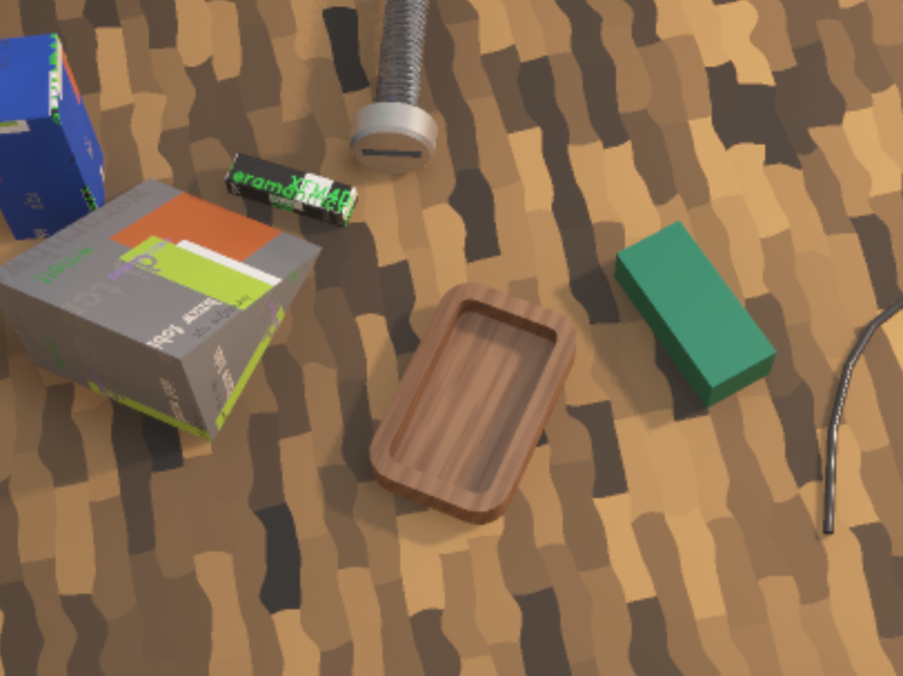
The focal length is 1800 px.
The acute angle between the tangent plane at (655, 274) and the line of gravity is 90°.
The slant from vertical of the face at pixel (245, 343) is 0°.
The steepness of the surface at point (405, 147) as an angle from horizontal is 88°.
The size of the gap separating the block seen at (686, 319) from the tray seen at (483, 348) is 3.2cm.
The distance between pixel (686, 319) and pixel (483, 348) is 8.6cm.
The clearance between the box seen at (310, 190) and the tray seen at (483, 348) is 6.0cm.
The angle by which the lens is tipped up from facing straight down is 27°.
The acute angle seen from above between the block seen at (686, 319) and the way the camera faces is 26°.
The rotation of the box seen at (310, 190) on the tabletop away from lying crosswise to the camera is 20°.
